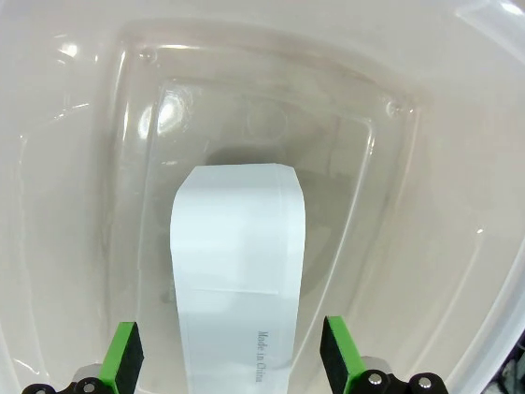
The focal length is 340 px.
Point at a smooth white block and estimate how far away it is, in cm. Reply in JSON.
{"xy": [237, 225], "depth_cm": 11.4}
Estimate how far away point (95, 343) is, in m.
0.239
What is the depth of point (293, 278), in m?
0.120
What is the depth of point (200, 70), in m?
0.159
